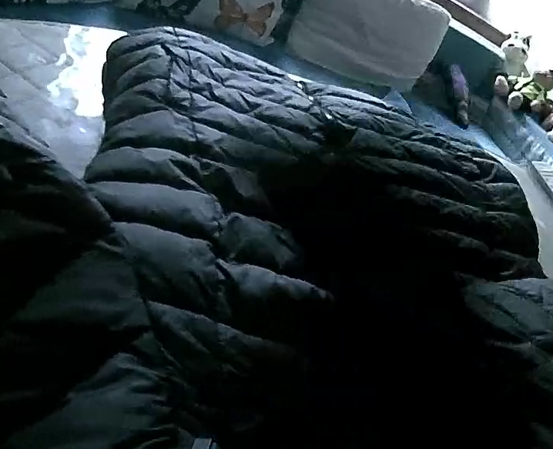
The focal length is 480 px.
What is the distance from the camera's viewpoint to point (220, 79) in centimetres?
43.8

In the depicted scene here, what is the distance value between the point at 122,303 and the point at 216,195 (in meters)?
0.117

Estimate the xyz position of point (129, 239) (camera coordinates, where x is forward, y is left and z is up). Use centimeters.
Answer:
(22.5, 7.2, -0.5)

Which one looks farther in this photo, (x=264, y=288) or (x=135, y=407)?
(x=264, y=288)

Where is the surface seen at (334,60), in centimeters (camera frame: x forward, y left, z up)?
(181.3, -22.3, 66.1)

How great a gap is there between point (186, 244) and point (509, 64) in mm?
2395

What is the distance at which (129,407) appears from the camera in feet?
0.554

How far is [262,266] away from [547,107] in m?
2.211

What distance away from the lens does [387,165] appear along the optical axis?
17.64 inches

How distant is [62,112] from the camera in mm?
393

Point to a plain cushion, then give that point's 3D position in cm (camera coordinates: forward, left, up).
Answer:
(368, 23), at (178.1, -35.6, 82.5)

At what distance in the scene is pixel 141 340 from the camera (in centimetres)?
19.5

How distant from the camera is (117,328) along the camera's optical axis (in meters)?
0.193

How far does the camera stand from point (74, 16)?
1382mm

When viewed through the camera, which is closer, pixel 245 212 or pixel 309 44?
pixel 245 212

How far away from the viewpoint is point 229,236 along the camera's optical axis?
27.1 cm

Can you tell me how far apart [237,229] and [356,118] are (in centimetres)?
28.3

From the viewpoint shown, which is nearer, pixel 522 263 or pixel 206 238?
pixel 206 238

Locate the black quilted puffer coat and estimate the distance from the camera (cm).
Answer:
(279, 223), 31.6 cm
